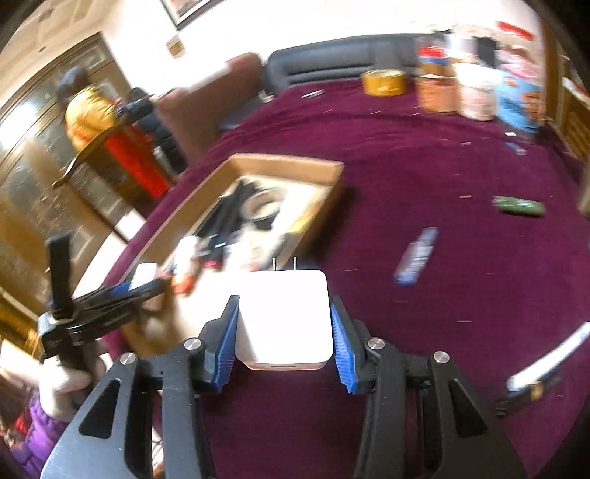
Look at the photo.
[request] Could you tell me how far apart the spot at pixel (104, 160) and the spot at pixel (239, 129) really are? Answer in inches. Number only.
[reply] 25.5
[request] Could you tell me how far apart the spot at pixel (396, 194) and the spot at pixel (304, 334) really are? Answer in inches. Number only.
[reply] 8.3
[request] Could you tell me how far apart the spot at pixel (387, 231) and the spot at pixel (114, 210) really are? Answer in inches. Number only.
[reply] 124.3
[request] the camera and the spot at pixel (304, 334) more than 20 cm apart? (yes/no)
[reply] No.
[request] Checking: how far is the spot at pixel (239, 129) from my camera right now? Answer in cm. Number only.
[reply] 51.6
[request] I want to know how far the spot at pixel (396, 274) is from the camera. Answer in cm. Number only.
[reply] 18.3
